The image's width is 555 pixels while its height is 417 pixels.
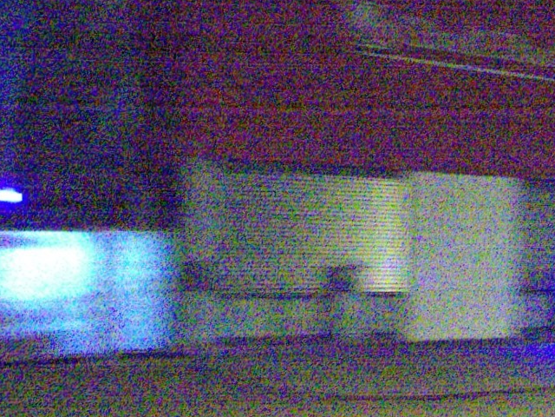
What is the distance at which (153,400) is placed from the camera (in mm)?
9312

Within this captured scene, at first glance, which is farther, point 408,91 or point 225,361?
point 408,91

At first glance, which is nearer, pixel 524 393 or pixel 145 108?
pixel 524 393

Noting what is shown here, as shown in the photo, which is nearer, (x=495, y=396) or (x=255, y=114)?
(x=495, y=396)

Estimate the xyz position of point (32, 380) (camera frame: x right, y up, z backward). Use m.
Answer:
(-2.87, -2.02, -11.28)

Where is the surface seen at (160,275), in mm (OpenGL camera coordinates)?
(-1779, -1037, -14423)

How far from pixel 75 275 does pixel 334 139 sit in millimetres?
4599

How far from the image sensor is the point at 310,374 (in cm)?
1089

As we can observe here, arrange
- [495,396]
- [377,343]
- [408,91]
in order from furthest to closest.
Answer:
[408,91] → [377,343] → [495,396]

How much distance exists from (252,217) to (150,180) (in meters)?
4.30

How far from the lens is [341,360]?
12385 mm

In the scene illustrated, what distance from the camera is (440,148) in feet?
51.2

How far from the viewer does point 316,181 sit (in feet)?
49.7

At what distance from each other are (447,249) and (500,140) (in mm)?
2271

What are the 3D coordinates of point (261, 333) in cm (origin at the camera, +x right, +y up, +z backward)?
(-25, -204, -1496)

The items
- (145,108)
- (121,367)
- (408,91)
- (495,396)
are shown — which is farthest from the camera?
(145,108)

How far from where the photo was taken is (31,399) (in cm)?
968

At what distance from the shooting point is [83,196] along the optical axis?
3146cm

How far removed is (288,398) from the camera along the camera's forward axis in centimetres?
951

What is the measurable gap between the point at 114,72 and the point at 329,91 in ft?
34.5

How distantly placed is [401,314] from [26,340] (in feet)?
19.9

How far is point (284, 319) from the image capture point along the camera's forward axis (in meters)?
15.0

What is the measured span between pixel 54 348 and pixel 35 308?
64 cm
